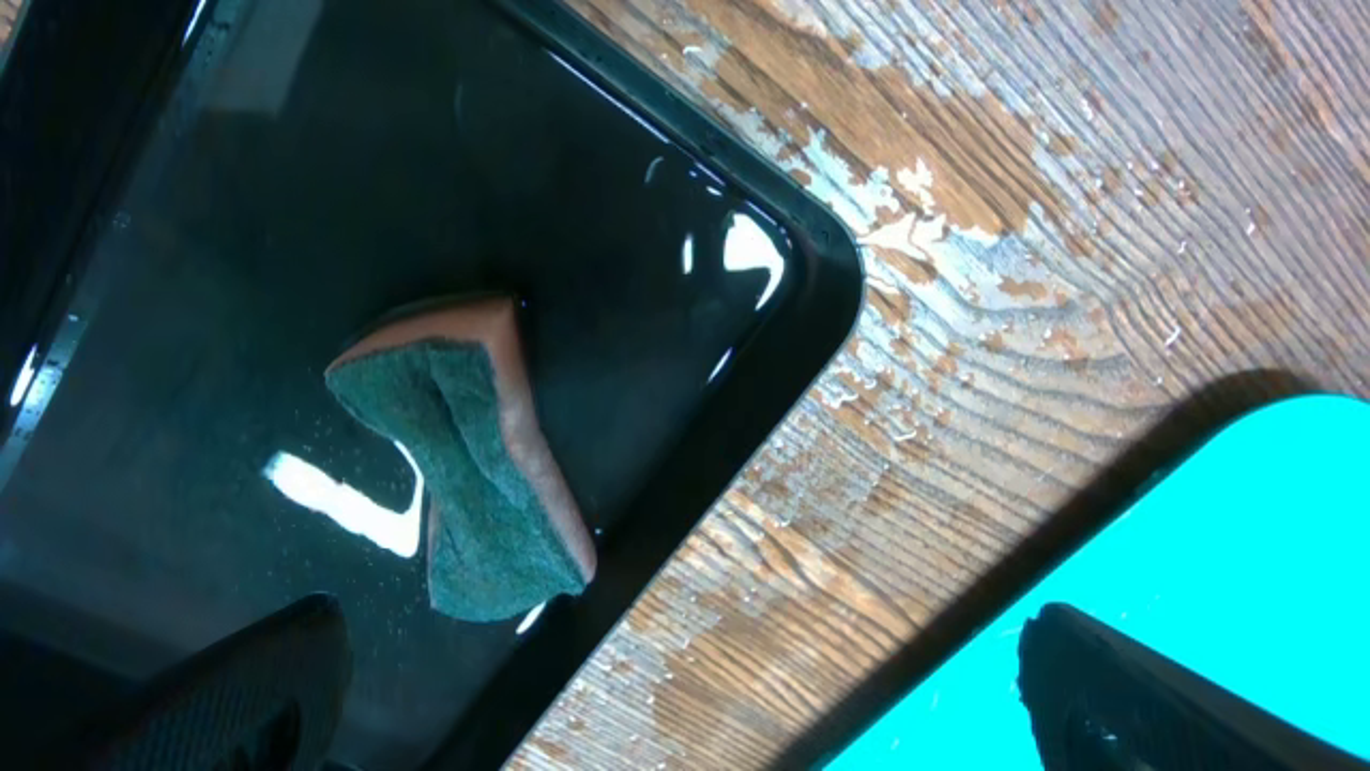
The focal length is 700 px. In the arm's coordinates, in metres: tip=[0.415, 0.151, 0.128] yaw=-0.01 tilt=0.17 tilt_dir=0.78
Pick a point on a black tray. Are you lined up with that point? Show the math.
Black tray: at (253, 204)
Spot straight below the gripper: (636, 359)
Gap right in the picture ≈ -0.104 m
Gap up in the picture ≈ 0.048 m
Picture right, in the arm's axes = (cos(yaw), sin(yaw)) = (cos(-0.01), sin(-0.01)) = (1.000, -0.010)
Picture up, in the arm's axes = (-sin(yaw), cos(yaw)) = (0.010, 1.000)
Move = gap right × picture right + gap up × picture up = -0.104 × (1.000, -0.010) + 0.048 × (0.010, 1.000) = (-0.104, 0.049) m
Target = tip + move = (0.415, 0.151) + (-0.104, 0.049) = (0.311, 0.200) m
Length of the move = √((-0.104)² + 0.049²) = 0.115 m
Lined up (within 0.02 m)? 0.115 ≥ 0.02, so no
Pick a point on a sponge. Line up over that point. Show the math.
Sponge: at (424, 382)
Spot straight below the gripper: (636, 359)
Gap right in the picture ≈ -0.057 m
Gap up in the picture ≈ 0.004 m
Picture right, in the arm's axes = (cos(yaw), sin(yaw)) = (cos(-0.01), sin(-0.01)) = (1.000, -0.010)
Picture up, in the arm's axes = (-sin(yaw), cos(yaw)) = (0.010, 1.000)
Move = gap right × picture right + gap up × picture up = -0.057 × (1.000, -0.010) + 0.004 × (0.010, 1.000) = (-0.057, 0.005) m
Target = tip + move = (0.415, 0.151) + (-0.057, 0.005) = (0.358, 0.156) m
Length of the move = √((-0.057)² + 0.005²) = 0.057 m
Lined up to begin with (within 0.02 m)? 0.057 ≥ 0.02, so no
